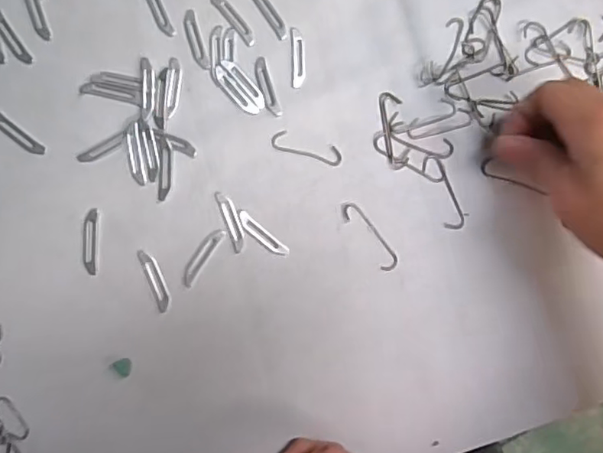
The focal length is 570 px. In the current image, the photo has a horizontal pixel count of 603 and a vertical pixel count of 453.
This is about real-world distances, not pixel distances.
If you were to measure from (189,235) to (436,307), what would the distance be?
0.142 meters

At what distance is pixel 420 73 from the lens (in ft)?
1.046

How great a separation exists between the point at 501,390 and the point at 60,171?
26.7 centimetres

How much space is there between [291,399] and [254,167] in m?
0.126

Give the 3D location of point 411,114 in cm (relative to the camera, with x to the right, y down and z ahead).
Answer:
(6.3, -6.4, 31.9)

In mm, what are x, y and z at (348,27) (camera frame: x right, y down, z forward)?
(28, -115, 321)

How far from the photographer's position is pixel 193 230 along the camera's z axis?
309 millimetres

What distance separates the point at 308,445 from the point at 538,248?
0.168 metres

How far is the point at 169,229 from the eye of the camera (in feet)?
1.011

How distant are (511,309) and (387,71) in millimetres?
153

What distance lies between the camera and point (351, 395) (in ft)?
1.023

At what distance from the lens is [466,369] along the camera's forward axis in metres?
0.318

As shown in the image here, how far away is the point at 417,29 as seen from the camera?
32.3 centimetres

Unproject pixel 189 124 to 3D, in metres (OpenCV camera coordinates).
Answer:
(-0.061, -0.056, 0.309)

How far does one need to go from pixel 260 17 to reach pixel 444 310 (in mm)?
195

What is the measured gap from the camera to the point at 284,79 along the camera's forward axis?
31.5cm

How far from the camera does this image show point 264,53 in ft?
1.033

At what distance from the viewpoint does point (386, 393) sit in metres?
0.314
